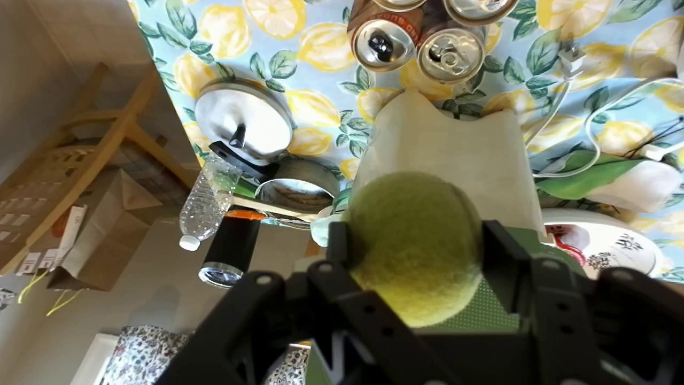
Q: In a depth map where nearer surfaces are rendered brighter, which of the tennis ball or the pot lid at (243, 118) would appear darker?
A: The pot lid
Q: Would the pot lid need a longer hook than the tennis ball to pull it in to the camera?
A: Yes
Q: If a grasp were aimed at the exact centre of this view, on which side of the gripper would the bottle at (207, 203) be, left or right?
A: Left
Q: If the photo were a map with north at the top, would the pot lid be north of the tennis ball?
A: Yes
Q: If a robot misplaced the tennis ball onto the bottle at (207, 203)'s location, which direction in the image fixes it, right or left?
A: Right
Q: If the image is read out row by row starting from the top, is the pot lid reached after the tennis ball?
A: No
